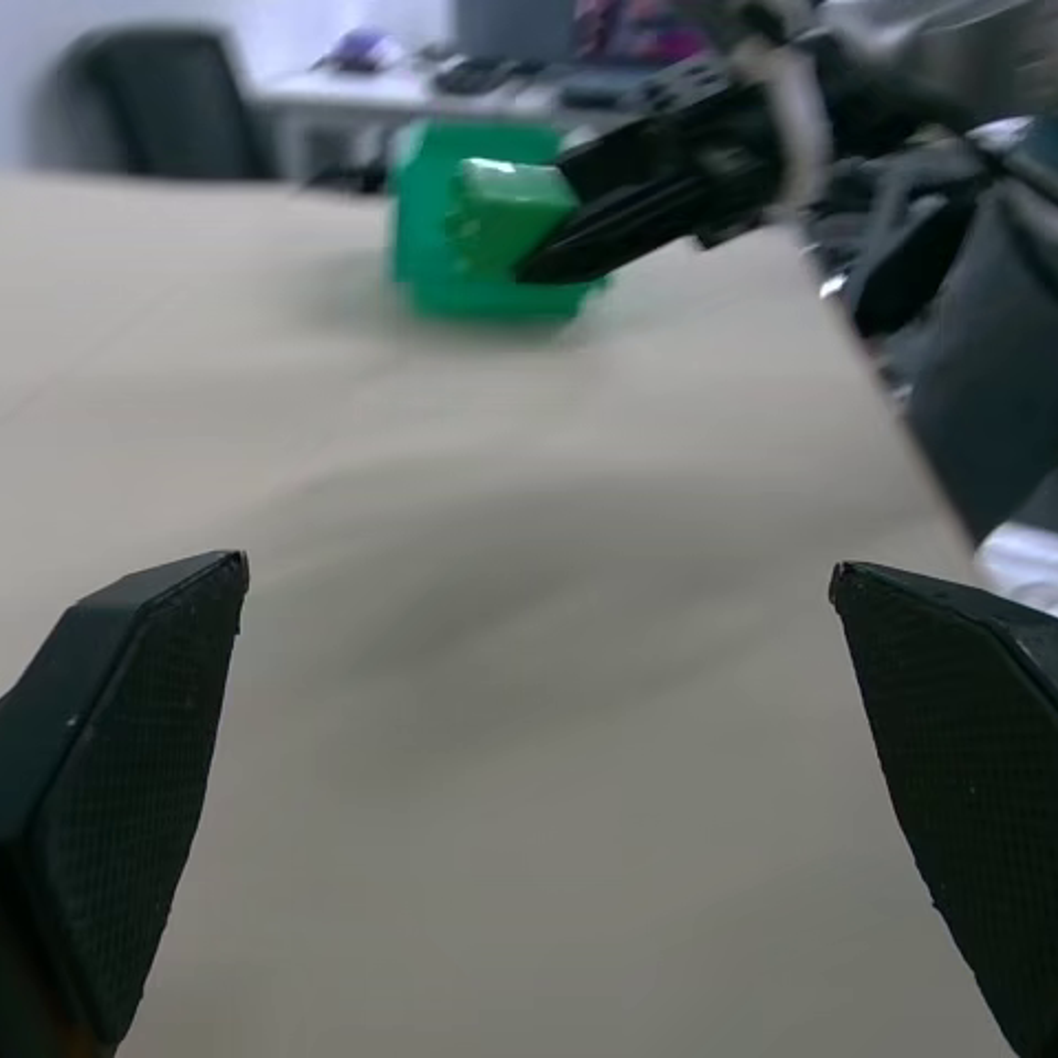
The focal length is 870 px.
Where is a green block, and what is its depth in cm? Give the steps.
Location: (508, 203)
Edge pixels: (449, 214), (556, 226)
Size in pixels = sqrt((556 - 449)**2 + (226 - 214)**2) = 108 px
Actual size ~ 3.6 cm
Distance from the camera = focal length * actual size / size in pixels = 870 * 3.6 / 108 = 29.0 cm
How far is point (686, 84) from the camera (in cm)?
29.2
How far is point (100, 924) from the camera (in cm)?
6.4
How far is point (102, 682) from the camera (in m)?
0.066
